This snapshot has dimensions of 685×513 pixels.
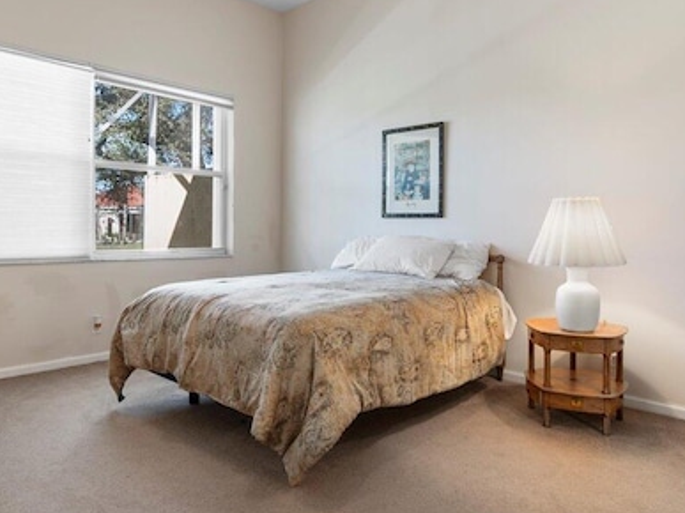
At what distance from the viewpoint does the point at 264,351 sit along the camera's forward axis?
7.21 ft

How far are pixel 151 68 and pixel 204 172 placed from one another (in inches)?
38.7

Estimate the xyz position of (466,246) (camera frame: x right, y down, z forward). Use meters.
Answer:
(0.83, -0.07, 3.53)

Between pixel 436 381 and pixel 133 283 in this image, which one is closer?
pixel 436 381

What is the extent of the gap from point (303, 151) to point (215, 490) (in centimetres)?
342

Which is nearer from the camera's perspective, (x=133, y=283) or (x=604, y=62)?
(x=604, y=62)

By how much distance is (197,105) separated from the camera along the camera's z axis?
454 centimetres

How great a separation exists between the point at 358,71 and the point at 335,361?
118 inches

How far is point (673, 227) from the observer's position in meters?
2.87

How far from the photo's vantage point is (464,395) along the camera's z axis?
3.24 meters

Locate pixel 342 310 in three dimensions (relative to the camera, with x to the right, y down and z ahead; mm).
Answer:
(-3, 238, 2332)

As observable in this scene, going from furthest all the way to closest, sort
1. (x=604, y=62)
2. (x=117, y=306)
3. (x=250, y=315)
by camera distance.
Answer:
(x=117, y=306) → (x=604, y=62) → (x=250, y=315)

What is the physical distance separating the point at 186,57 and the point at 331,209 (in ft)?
5.87

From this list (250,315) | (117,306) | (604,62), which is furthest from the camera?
(117,306)

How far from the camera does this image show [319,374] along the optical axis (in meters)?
2.08

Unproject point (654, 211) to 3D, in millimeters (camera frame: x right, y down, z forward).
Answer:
(1732, -256, 2931)

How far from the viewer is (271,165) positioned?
5022mm

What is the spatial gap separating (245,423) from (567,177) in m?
2.39

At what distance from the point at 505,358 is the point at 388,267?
3.23 feet

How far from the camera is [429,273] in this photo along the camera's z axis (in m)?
3.33

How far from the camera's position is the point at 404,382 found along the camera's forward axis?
249 centimetres

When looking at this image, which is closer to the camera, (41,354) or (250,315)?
(250,315)

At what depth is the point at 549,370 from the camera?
283cm
